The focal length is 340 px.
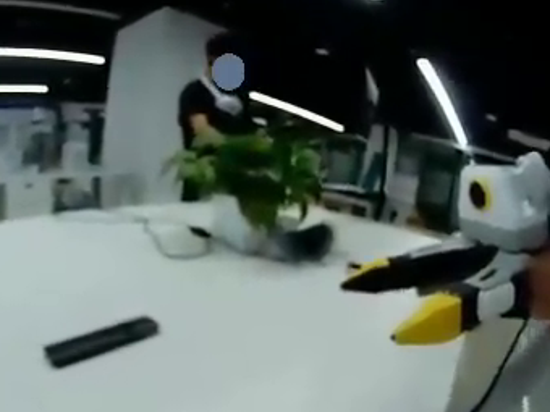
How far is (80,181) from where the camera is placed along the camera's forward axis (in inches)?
102.08

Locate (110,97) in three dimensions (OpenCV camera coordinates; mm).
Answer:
(-1749, -1289, 3398)

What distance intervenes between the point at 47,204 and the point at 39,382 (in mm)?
2737

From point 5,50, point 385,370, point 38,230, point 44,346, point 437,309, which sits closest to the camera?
point 437,309

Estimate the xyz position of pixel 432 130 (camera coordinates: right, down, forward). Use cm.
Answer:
(182.1, -92.7, 359.4)

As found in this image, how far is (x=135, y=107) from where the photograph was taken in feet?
10.272

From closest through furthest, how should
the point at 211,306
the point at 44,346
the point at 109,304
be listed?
the point at 44,346
the point at 109,304
the point at 211,306

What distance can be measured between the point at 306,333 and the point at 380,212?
171.2cm

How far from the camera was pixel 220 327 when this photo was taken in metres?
0.444

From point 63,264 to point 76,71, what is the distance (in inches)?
147.76

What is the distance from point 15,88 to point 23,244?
3.475m

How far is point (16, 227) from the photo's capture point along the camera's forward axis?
0.790 m

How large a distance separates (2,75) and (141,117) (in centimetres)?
182.7

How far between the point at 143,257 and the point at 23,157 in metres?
3.426

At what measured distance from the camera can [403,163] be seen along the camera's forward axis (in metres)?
3.986

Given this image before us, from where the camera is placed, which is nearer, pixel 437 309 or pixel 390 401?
pixel 437 309

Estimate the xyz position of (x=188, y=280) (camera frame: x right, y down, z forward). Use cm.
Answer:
(-15.7, 13.5, 59.9)

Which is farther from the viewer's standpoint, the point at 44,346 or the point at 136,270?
the point at 136,270

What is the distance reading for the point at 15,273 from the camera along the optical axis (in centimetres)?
49.0

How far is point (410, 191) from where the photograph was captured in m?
3.973

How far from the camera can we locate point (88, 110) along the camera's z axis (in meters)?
3.513

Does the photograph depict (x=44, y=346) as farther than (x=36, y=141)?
No

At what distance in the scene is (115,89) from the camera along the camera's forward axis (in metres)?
3.347
